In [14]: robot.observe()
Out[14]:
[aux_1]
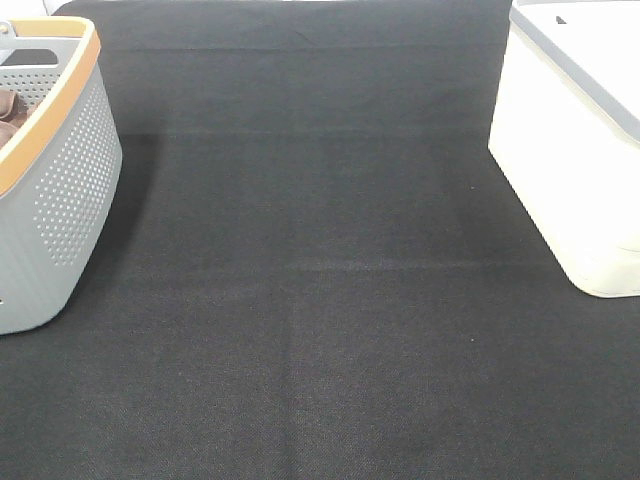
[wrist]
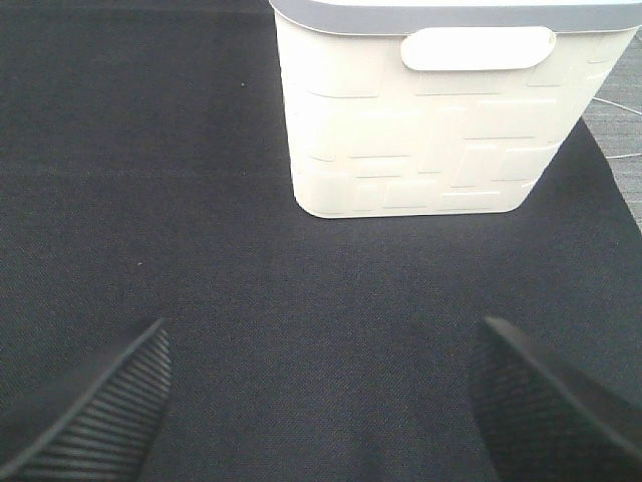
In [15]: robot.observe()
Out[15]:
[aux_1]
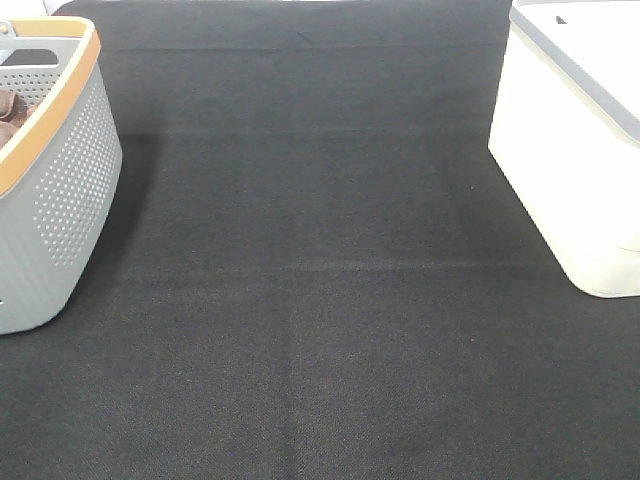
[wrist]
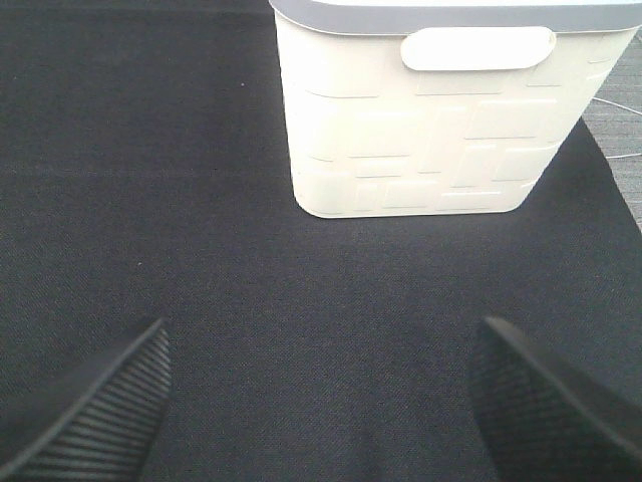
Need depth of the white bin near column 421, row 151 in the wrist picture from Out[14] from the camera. It's 35.0 centimeters away.
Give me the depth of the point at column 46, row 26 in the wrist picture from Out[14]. Approximately 55.8 centimeters.
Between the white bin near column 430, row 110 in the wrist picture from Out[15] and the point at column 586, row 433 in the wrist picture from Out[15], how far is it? It comes to 26.4 centimeters.
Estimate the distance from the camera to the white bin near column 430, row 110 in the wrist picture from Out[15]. I'd estimate 31.8 centimeters.
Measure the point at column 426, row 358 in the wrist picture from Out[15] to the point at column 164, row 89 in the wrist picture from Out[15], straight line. 35.9 centimeters
